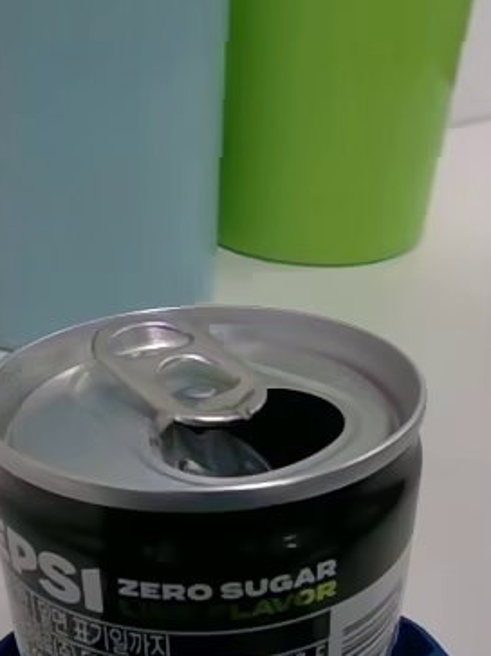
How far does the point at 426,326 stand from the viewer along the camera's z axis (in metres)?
0.357

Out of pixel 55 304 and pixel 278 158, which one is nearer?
pixel 55 304

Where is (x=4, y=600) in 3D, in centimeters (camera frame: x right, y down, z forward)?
(-7.0, 7.9, 19.6)

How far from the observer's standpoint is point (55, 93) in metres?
0.263

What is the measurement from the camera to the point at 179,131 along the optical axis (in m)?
0.297

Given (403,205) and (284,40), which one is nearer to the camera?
(284,40)

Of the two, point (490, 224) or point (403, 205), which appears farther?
point (490, 224)

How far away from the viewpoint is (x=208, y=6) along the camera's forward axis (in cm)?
28.7

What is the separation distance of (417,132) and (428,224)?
100mm

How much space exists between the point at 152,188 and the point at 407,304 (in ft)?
0.502

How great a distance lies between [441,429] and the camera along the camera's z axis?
0.280m

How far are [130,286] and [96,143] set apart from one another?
6.4 centimetres

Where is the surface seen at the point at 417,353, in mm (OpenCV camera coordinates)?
(80, 12, 332)

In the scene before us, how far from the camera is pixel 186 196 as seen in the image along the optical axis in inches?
12.42

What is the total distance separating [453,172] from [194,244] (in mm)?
325

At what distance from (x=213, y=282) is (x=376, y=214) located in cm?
10.3

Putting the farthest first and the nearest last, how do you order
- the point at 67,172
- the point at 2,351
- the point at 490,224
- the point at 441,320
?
the point at 490,224 > the point at 441,320 > the point at 2,351 > the point at 67,172

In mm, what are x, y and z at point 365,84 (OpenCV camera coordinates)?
(59, -120, 365)

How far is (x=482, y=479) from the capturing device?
0.253 meters

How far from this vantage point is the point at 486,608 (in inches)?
7.88

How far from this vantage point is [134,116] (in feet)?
0.915

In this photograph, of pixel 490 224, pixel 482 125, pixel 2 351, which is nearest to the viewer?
pixel 2 351

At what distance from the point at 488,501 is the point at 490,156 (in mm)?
456
